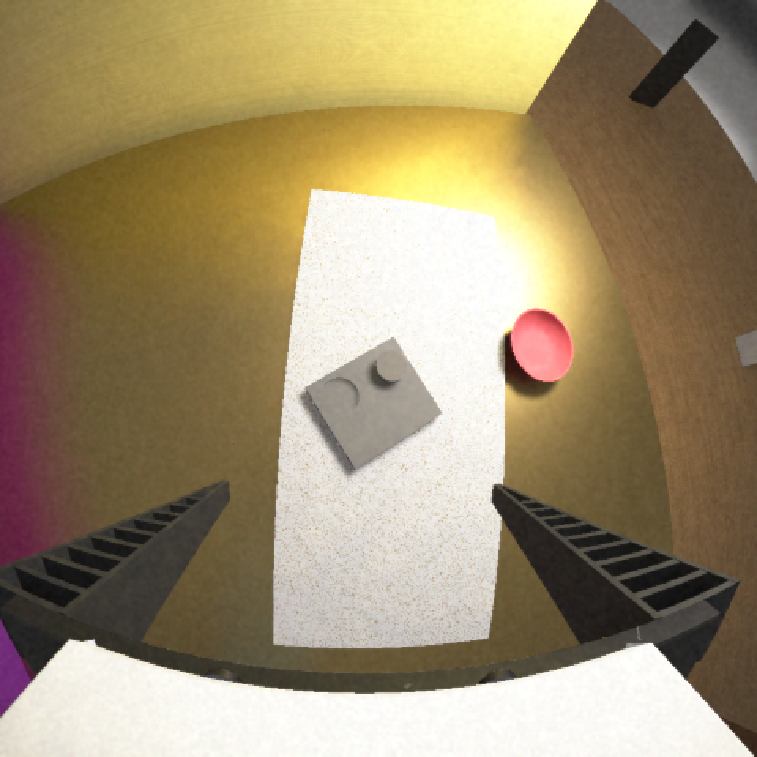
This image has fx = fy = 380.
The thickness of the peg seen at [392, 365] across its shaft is 3 centimetres.
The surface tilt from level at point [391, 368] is 0°.
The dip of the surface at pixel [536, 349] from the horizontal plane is 0°.
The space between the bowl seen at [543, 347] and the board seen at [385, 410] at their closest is 11 centimetres.
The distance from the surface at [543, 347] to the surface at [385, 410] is 23 centimetres.
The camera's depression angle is 76°.
